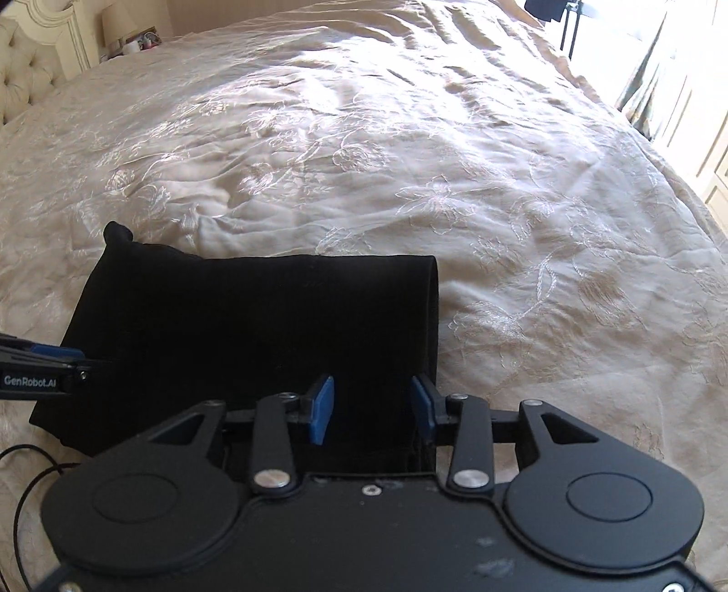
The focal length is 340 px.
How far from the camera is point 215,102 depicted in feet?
1.443

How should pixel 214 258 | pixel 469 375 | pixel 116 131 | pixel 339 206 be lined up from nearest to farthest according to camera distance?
pixel 469 375, pixel 214 258, pixel 339 206, pixel 116 131

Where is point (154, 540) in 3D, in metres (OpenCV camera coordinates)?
(-0.034, 0.037, 0.034)

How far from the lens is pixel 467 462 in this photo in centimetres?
6.1

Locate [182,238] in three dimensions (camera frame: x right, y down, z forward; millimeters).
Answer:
(-173, -54, 268)

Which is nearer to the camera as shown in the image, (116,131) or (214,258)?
(214,258)

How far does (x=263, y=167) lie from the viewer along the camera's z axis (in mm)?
331

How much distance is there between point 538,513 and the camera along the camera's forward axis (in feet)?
0.144

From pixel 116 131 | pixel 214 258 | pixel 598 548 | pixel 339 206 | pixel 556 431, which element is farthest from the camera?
pixel 116 131

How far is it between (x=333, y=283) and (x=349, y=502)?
163mm

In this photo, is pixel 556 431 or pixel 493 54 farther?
pixel 493 54

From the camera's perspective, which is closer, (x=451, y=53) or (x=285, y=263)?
(x=285, y=263)

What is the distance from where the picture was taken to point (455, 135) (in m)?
0.361

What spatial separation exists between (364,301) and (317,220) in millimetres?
117

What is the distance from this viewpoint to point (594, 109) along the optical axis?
0.477 metres

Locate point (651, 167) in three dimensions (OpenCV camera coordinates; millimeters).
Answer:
(413, -198, 355)

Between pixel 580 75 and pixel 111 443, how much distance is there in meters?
1.124

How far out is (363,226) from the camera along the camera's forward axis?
0.273 meters

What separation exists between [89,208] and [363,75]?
470 millimetres

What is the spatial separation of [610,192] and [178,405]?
0.459 metres

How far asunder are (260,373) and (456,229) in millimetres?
183

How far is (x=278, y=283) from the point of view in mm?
214

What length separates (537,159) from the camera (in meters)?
0.344
